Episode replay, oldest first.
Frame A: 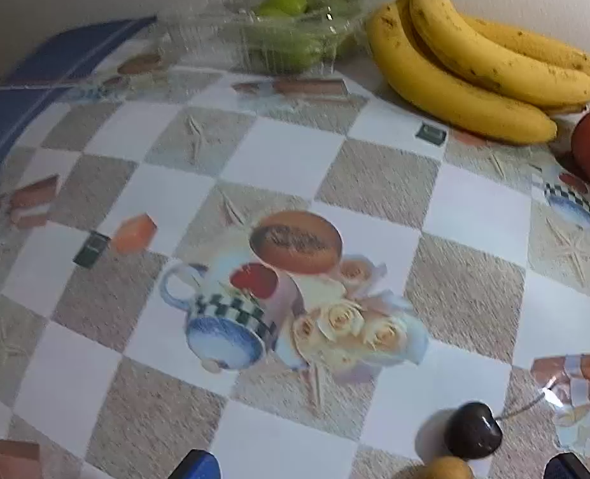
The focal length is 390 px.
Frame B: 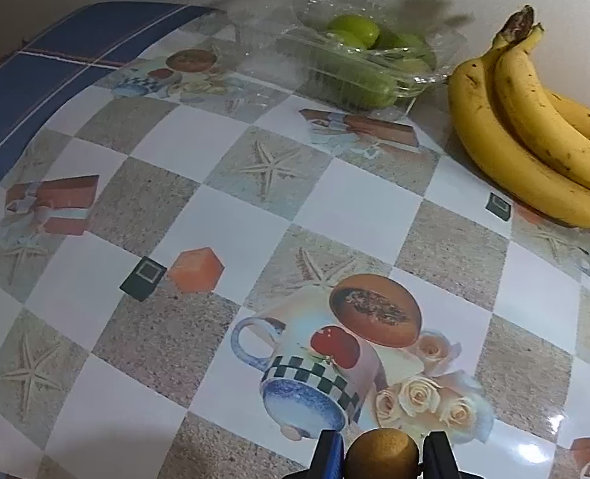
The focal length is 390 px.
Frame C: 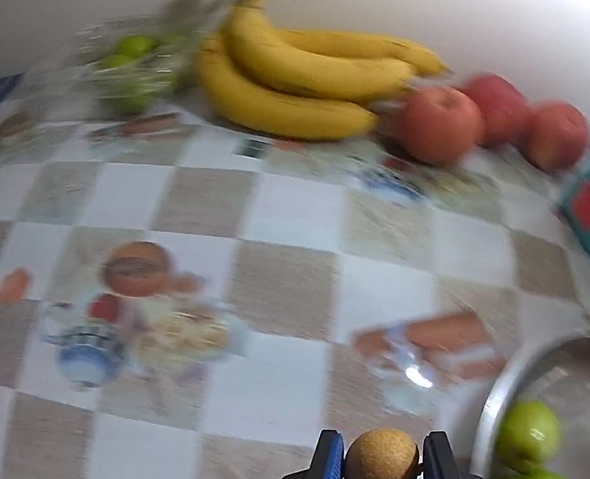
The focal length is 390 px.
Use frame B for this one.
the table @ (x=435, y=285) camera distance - 22.1 cm
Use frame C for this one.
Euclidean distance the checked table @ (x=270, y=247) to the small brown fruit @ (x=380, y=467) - 17.8 cm
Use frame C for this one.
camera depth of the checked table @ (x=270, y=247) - 25.8 cm
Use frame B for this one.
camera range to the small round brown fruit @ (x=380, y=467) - 9.5 cm
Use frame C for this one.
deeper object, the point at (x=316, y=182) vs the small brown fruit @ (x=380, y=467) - the point at (x=316, y=182)
